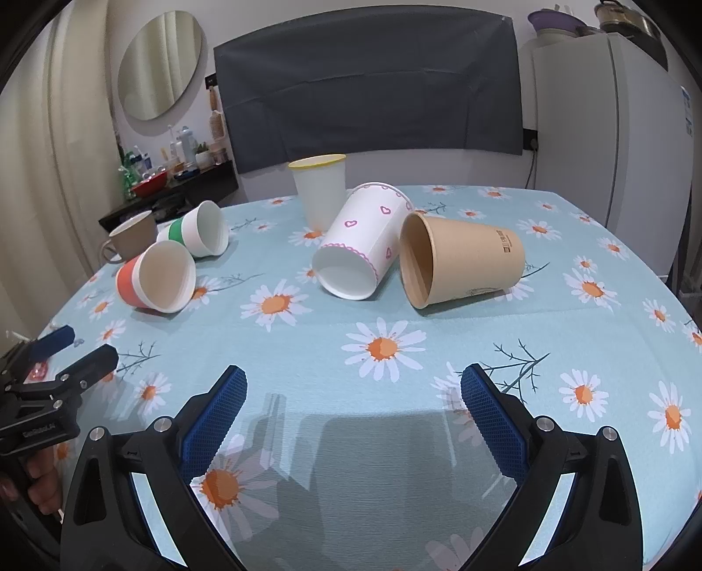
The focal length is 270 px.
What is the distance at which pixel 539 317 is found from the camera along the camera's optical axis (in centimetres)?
17.3

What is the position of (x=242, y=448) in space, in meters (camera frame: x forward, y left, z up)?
(0.123, 0.059, -0.086)

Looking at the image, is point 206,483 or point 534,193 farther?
point 534,193

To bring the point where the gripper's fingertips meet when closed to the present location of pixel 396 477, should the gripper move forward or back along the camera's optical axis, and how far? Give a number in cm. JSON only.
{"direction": "back", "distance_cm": 2.4}

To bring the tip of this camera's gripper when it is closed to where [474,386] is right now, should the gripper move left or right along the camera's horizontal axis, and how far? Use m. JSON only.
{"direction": "right", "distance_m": 0.049}

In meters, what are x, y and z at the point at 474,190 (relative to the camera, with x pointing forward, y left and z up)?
(0.433, -0.227, 0.187)

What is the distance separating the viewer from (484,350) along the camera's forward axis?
0.523 feet

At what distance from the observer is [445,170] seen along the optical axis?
2.939 feet

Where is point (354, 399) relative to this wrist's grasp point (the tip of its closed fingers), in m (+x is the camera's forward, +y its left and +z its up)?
(0.016, -0.001, -0.024)

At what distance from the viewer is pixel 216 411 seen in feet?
0.265

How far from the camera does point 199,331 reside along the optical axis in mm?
208

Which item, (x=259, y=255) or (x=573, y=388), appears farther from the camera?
(x=259, y=255)

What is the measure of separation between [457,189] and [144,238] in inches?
22.68

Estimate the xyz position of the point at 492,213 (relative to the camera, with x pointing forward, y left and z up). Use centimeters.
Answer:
(34.1, -20.7, 11.5)

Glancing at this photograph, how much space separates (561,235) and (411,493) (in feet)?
1.158

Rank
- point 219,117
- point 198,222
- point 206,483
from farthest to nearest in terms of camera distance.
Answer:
1. point 219,117
2. point 198,222
3. point 206,483

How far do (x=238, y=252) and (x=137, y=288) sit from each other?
0.488 feet

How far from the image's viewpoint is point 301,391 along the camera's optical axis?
0.153m

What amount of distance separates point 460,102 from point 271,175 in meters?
0.786

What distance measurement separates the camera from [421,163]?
89.4 cm

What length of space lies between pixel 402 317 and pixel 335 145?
0.897 metres

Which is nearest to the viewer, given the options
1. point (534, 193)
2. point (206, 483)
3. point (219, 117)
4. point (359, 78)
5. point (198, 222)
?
point (206, 483)

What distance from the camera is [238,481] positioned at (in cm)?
10.7

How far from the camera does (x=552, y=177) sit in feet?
2.288

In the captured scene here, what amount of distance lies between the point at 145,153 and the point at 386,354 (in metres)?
1.410

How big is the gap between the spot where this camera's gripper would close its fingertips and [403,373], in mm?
43

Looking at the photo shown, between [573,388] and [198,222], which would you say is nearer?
[573,388]
